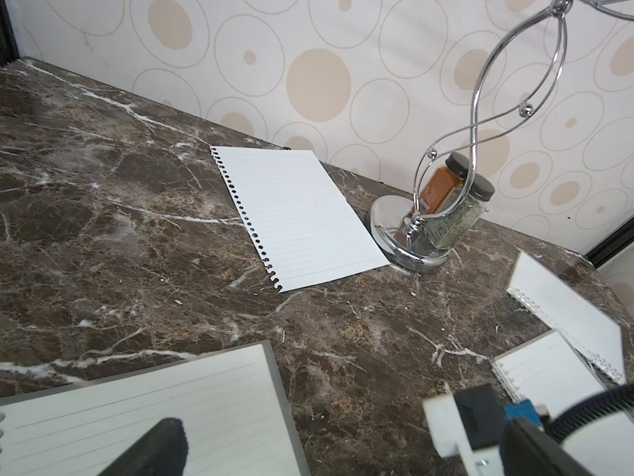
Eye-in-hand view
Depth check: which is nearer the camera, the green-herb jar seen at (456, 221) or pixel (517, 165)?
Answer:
the green-herb jar seen at (456, 221)
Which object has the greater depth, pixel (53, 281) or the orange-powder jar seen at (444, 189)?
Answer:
the orange-powder jar seen at (444, 189)
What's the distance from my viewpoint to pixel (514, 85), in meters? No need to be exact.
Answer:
around 0.53 meters
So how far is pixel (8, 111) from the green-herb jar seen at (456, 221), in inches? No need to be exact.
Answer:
around 22 inches
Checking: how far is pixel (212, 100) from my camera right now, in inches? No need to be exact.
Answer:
around 22 inches
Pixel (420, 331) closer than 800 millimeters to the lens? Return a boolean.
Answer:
true
